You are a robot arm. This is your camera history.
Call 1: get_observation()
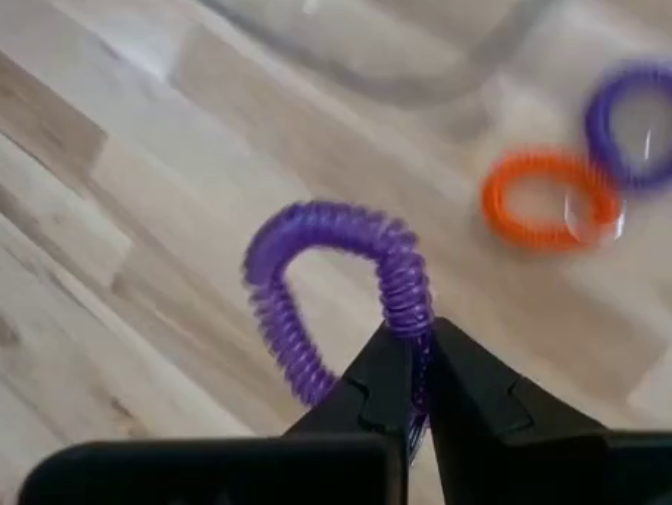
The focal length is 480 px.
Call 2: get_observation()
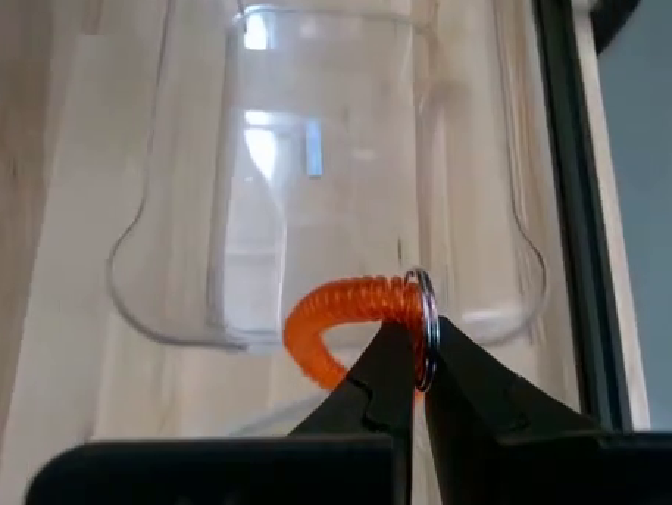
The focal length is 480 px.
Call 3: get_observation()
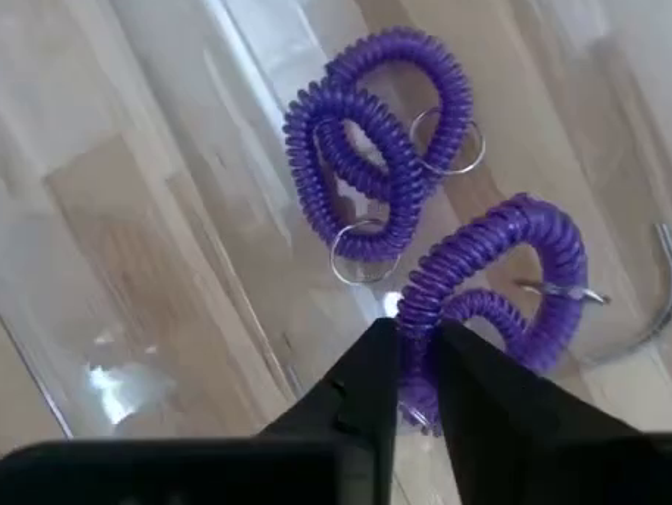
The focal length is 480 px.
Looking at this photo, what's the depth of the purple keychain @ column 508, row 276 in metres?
0.155

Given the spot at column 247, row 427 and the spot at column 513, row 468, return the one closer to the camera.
spot at column 513, row 468

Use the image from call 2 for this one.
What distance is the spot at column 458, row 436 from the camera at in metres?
0.073

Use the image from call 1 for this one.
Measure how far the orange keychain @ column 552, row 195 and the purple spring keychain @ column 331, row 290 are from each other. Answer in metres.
0.115

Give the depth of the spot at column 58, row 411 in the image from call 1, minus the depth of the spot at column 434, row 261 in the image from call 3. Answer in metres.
0.209

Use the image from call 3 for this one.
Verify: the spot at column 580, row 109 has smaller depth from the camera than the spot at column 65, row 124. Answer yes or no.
yes

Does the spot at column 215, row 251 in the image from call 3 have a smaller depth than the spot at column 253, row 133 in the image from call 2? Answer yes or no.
yes

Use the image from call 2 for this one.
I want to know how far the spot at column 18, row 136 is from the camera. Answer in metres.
0.302

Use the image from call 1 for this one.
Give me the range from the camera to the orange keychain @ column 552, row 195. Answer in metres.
0.207

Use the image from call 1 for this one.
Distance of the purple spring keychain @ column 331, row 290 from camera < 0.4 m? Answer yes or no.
yes

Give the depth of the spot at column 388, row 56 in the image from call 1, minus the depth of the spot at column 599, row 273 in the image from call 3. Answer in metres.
0.075

